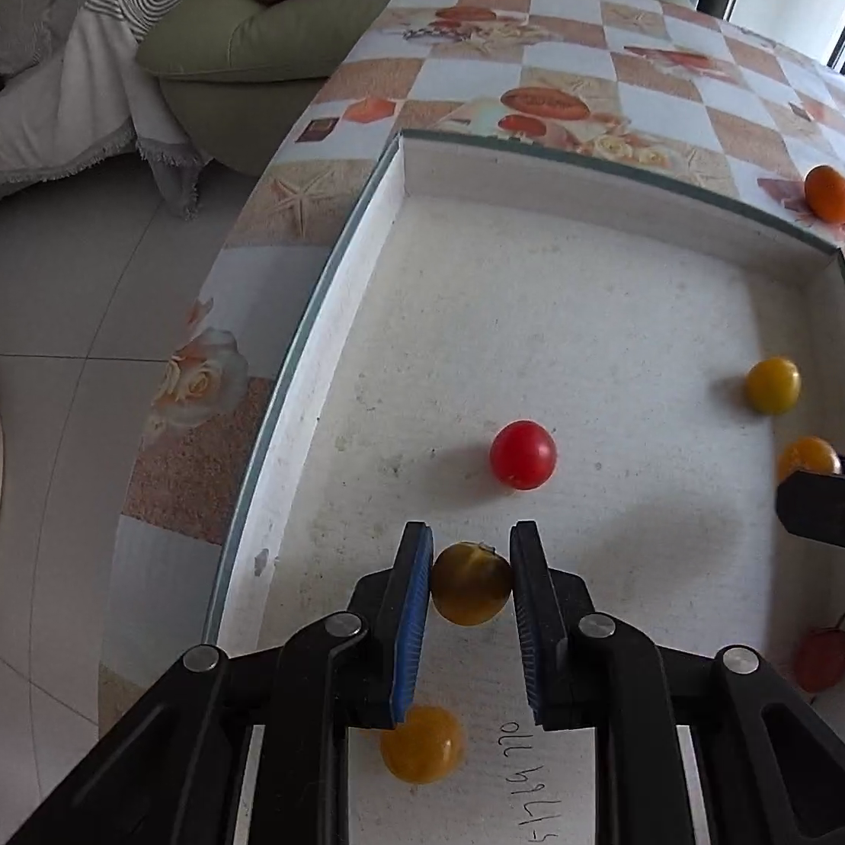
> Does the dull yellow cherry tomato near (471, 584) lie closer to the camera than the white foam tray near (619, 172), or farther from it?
Closer
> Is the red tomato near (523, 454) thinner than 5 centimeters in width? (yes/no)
Yes
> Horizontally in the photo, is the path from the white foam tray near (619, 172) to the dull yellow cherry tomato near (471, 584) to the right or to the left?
Left
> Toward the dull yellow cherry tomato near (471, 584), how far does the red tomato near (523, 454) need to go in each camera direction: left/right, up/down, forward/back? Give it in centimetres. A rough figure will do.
Left 1 centimeter; down 3 centimeters; back 2 centimeters
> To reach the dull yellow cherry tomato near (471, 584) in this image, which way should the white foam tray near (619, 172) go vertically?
Down
